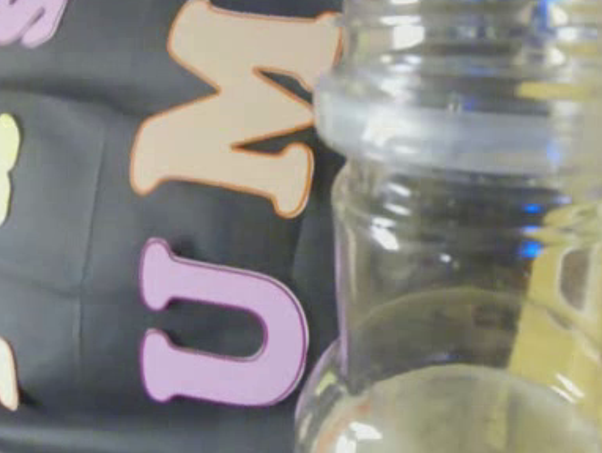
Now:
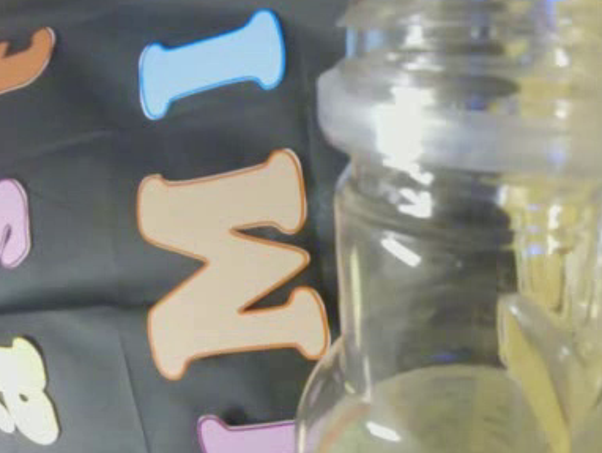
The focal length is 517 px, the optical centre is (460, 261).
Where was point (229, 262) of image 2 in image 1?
[239, 98]
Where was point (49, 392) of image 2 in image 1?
[13, 175]
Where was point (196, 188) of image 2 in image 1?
[237, 21]
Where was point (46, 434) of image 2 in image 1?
out of view
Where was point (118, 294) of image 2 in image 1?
[122, 97]
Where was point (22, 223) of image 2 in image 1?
[57, 9]
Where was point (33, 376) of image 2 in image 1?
[4, 155]
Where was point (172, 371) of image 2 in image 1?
[142, 185]
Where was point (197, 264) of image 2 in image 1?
[209, 90]
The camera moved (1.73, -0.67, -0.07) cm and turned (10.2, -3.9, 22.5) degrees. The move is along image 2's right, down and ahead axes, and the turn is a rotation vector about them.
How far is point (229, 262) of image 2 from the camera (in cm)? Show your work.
Match in image 1: (239, 98)
Lens distortion: too large to triangulate
Depth by eye ≈ 75.7 cm
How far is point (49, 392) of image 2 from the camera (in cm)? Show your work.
Match in image 1: (13, 175)
Lens distortion: too large to triangulate
Depth by eye ≈ 73.8 cm
